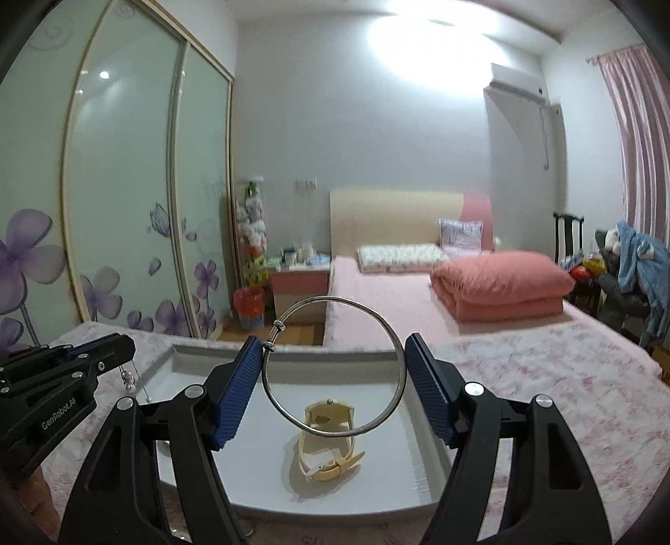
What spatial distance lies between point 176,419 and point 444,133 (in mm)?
2499

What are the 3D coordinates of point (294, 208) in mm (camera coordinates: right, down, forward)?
(-346, -545, 2150)

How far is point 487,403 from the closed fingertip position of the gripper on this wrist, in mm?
84

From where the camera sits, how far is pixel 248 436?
0.685 feet

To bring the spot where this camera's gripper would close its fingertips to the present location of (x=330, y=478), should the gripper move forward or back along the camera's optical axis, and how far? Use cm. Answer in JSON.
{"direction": "forward", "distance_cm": 3.5}

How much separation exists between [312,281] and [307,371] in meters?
1.62

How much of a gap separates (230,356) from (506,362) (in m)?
0.39

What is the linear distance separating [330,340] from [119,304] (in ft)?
3.24

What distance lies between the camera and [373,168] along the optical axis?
204.7cm

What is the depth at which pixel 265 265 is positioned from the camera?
2.02 metres

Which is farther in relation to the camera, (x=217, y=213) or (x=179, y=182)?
(x=217, y=213)

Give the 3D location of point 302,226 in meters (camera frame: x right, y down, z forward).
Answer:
(-0.271, -0.395, 2.183)

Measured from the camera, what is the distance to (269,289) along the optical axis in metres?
2.07

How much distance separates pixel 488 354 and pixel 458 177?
214.8cm

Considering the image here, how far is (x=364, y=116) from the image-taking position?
6.345 feet

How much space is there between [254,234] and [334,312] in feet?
3.64

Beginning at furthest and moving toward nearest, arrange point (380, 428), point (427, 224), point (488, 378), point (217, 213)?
point (427, 224), point (217, 213), point (488, 378), point (380, 428)

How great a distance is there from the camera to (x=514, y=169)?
6.444 ft

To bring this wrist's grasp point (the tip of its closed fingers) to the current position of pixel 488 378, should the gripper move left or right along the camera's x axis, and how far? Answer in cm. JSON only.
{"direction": "right", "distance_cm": 19.7}

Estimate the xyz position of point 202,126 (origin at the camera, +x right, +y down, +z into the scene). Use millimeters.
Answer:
(-979, -1081, 1518)

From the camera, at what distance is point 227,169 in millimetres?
2006

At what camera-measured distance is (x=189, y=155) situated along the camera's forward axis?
4.591ft

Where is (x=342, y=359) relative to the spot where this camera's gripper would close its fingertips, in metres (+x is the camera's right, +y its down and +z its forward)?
(0.009, 0.071, 0.181)

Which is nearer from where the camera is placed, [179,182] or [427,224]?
[179,182]

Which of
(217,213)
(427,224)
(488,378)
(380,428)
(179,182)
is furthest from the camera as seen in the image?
(427,224)

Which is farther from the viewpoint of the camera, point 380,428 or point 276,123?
point 276,123

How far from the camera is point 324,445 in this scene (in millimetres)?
197
